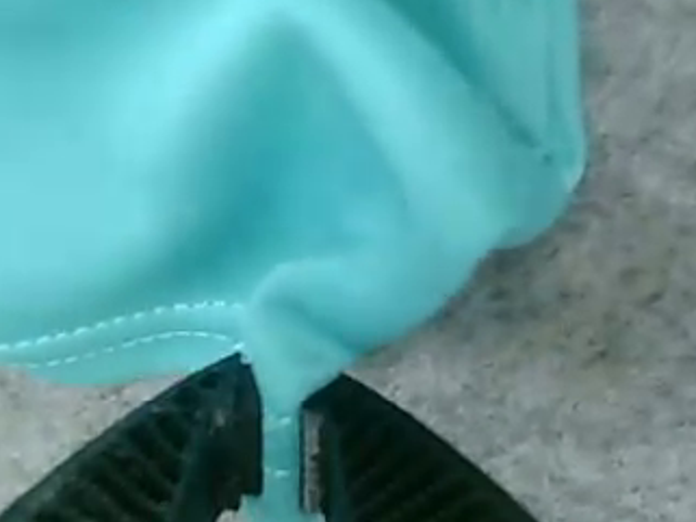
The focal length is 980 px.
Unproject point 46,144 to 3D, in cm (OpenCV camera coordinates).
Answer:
(-3.8, -1.5, 12.3)

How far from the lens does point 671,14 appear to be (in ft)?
0.387

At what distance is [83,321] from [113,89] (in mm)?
34

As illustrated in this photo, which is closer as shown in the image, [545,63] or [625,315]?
[545,63]

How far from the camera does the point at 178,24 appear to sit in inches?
4.53

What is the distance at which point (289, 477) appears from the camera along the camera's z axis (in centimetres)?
12.9

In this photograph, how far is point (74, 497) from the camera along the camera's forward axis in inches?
3.95

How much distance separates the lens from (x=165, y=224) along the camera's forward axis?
126 millimetres

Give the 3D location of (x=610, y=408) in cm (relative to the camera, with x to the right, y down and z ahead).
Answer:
(3.8, 2.1, 14.5)

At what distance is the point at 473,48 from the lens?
116mm

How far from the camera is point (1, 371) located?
5.61 inches

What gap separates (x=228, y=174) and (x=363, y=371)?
0.124ft

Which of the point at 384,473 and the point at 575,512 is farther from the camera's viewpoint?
the point at 575,512

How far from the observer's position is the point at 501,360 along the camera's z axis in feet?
0.464

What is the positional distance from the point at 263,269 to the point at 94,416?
3.7 centimetres

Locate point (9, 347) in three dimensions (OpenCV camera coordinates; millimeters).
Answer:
(-47, 12, 138)

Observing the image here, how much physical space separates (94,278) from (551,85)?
0.209ft

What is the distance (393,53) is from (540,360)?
0.052m

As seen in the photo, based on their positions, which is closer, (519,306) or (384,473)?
(384,473)

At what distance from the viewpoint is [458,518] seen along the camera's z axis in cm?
10.1

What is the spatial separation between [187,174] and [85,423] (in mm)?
47
